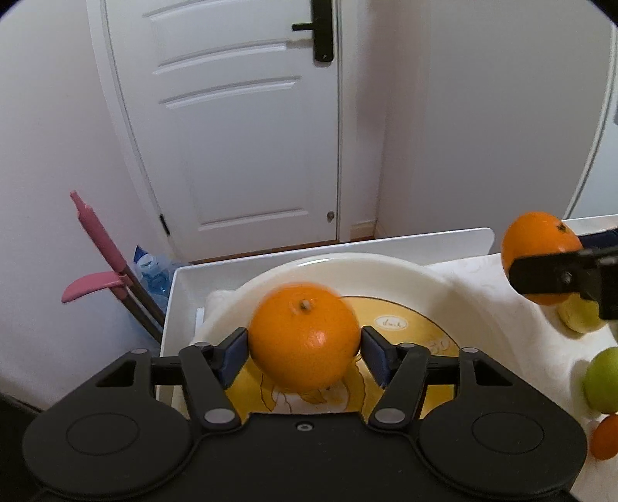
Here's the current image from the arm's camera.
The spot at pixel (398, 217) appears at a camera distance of 1105 millimeters.
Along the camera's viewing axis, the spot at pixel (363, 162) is 1119 millimeters out.
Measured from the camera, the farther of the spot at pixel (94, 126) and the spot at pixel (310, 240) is the spot at pixel (310, 240).
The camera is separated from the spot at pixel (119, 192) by 865 millimeters.
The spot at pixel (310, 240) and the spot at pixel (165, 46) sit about 1061 millimeters from each other.
